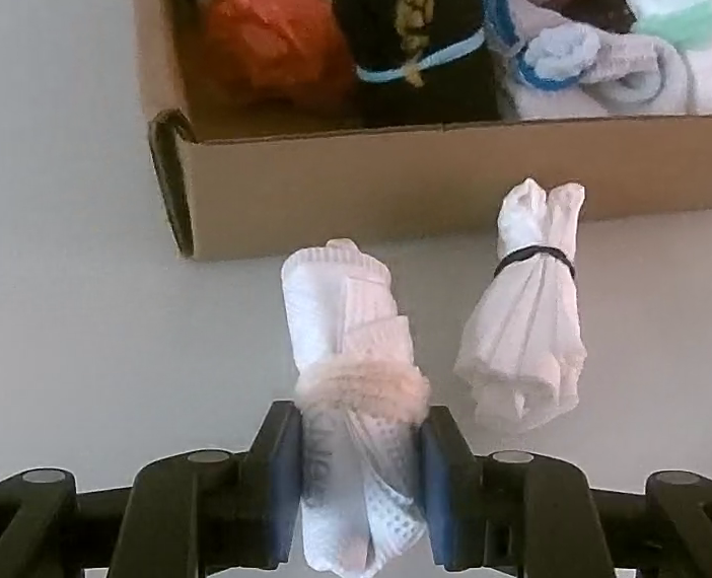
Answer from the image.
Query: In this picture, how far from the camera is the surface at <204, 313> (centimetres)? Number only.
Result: 19.5
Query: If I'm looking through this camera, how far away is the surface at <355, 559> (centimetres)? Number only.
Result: 14.1
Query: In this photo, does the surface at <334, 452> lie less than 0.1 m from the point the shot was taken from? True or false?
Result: False.
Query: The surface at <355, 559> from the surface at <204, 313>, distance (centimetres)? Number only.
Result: 8.1
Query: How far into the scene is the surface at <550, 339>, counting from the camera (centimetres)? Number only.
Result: 17.1
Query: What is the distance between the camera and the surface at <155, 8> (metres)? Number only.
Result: 0.188
